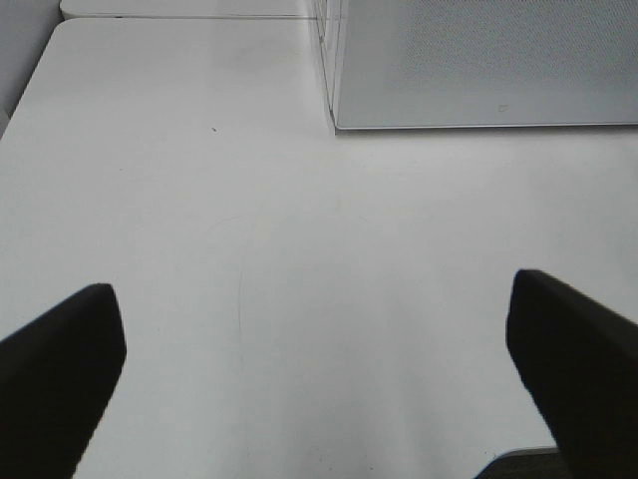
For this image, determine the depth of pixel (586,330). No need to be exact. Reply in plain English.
The depth of pixel (586,330) is 9 centimeters.
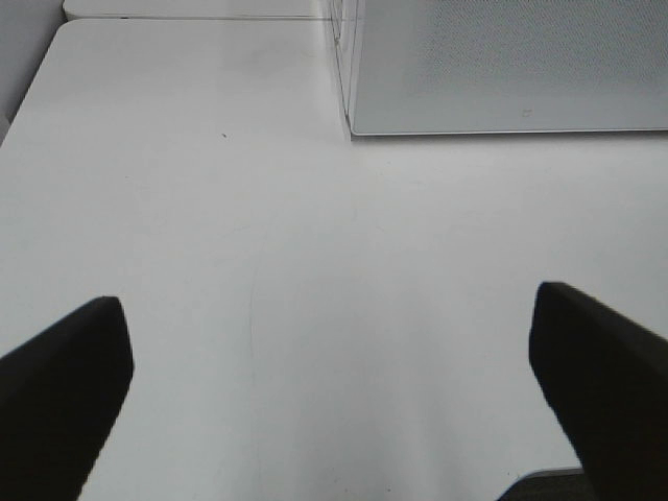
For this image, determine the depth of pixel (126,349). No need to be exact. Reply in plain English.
The depth of pixel (126,349) is 12 centimeters.
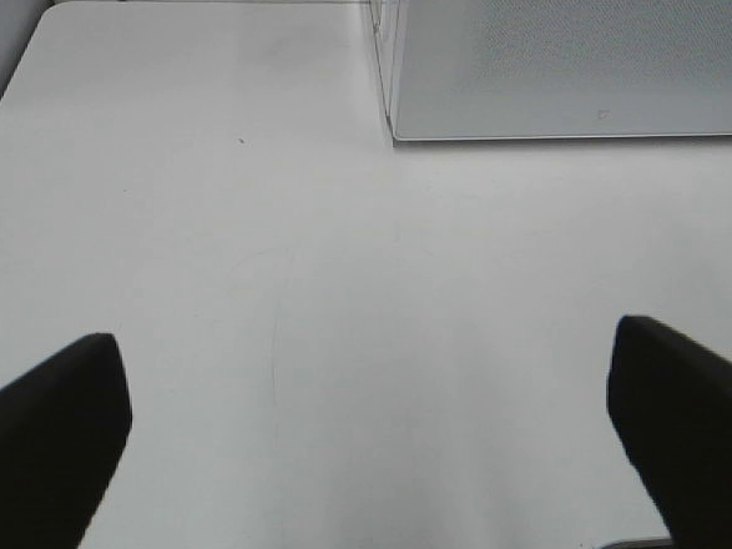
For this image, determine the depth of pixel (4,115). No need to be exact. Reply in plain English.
The depth of pixel (4,115) is 54 centimeters.
